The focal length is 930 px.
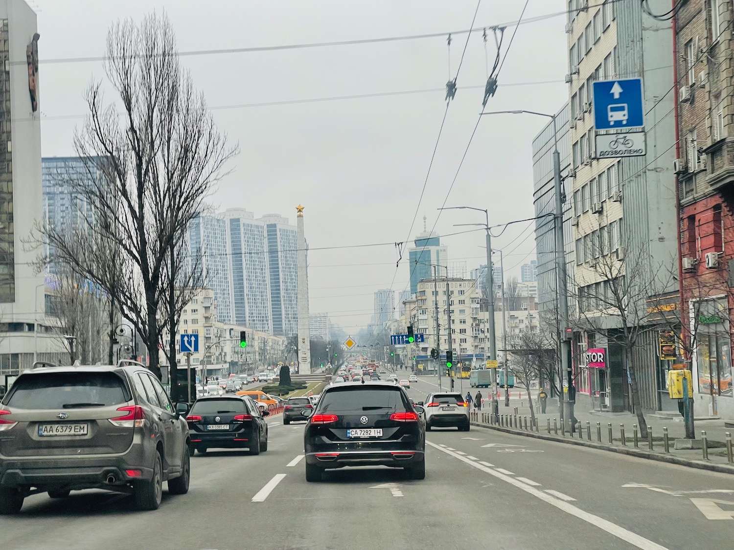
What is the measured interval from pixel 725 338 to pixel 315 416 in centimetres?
1631

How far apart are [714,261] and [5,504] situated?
2581 cm

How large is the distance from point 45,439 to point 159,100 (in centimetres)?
2156

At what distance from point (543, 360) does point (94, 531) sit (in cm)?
4705

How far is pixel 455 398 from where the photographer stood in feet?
127

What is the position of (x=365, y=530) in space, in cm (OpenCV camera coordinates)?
(-2, 246, 891)

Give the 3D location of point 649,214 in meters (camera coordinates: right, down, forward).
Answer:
(12.36, -2.63, 40.59)

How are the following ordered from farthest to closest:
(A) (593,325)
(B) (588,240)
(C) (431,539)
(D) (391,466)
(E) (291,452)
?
(B) (588,240) → (A) (593,325) → (E) (291,452) → (D) (391,466) → (C) (431,539)

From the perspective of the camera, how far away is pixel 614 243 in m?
45.8

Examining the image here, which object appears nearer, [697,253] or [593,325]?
[593,325]

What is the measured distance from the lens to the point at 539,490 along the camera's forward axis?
12344 millimetres

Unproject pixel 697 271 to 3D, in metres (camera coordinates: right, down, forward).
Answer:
(11.86, -0.14, 33.34)

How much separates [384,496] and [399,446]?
1931 mm

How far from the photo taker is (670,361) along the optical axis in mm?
39188

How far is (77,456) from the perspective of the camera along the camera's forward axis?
10.2m

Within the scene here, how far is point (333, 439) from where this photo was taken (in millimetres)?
13938

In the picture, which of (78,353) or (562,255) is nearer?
(562,255)

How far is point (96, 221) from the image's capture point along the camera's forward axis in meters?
30.7

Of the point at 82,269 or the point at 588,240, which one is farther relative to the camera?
the point at 588,240

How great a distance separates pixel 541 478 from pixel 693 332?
17358 mm

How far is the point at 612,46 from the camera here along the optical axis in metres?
44.9

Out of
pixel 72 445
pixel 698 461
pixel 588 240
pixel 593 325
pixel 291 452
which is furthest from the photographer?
pixel 588 240

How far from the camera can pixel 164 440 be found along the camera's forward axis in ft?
37.9
